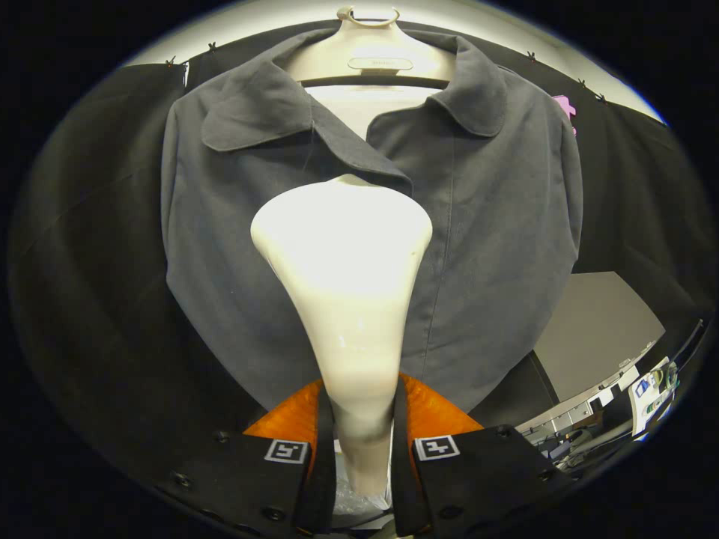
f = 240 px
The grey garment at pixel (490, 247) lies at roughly 183 millimetres from the camera.
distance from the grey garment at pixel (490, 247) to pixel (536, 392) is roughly 298 millimetres
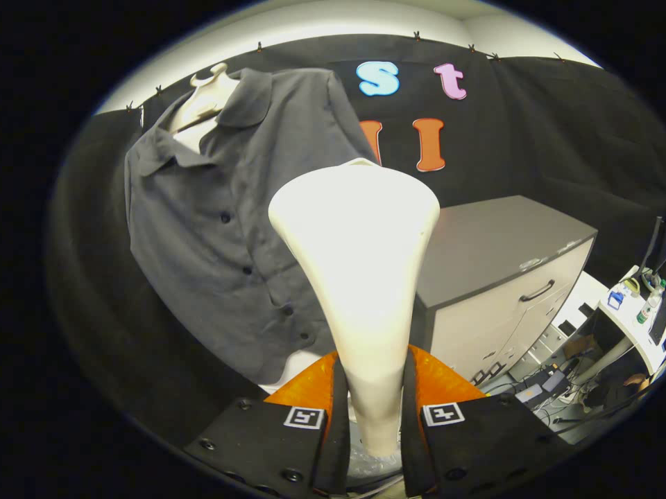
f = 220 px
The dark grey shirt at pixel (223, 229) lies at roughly 307 millimetres from the camera.
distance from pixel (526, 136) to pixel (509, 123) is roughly 149 millimetres
